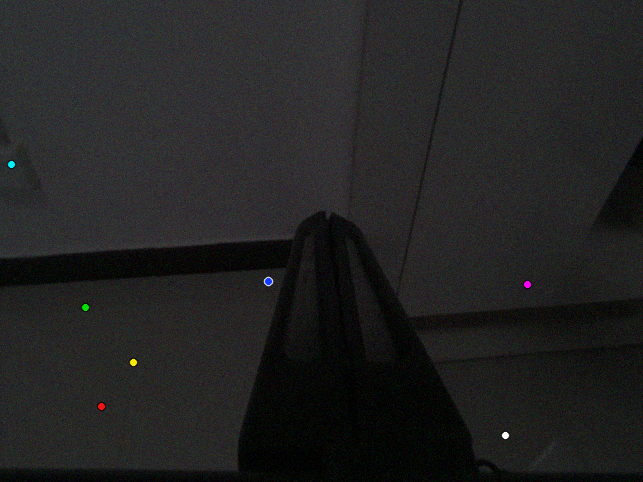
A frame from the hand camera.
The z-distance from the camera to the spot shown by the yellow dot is 77.0 centimeters.
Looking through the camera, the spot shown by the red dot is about 70.9 centimeters away.
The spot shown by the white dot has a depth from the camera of 75.2 centimeters.
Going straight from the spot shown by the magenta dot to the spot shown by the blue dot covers 48.8 centimeters.
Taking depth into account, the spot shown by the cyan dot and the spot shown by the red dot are 43.6 centimeters apart.
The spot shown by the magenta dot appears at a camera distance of 71.1 centimeters.
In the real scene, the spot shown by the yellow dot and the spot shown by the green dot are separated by 17.3 centimeters, point to point.
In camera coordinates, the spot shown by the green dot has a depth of 84.0 centimeters.
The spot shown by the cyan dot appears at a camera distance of 68.8 centimeters.
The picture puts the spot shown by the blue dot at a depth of 92.2 centimeters.
